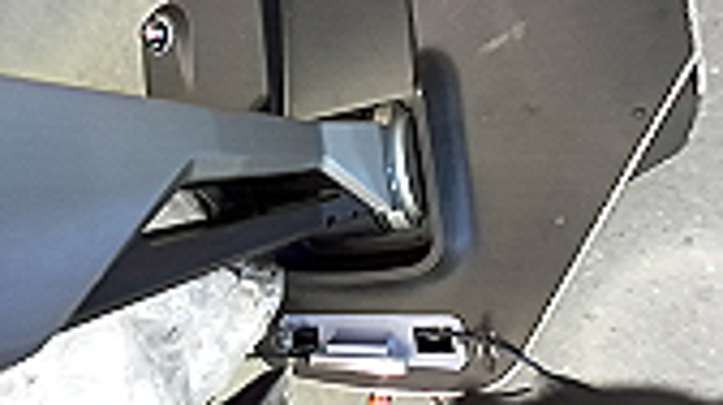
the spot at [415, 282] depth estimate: 38.1 centimeters.
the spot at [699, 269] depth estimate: 55.4 centimeters.
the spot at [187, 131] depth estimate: 16.4 centimeters.
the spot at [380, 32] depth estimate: 45.8 centimeters.
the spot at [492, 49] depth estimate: 36.7 centimeters.
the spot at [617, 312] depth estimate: 60.1 centimeters.
